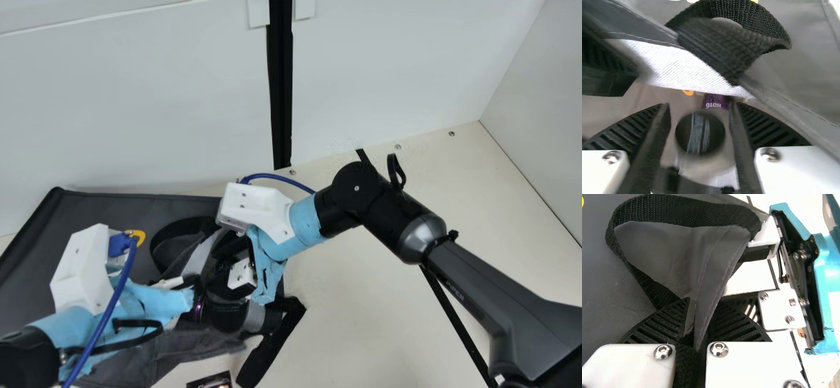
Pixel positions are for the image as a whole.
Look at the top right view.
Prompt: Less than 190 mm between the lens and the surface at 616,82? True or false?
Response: true

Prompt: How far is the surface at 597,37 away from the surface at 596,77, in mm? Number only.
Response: 23

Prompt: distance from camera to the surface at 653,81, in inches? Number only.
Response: 4.2

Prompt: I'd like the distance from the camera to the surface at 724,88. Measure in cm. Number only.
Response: 10.9

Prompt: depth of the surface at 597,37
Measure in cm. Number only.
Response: 8.5

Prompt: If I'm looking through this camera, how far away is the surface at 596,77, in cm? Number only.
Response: 8.0

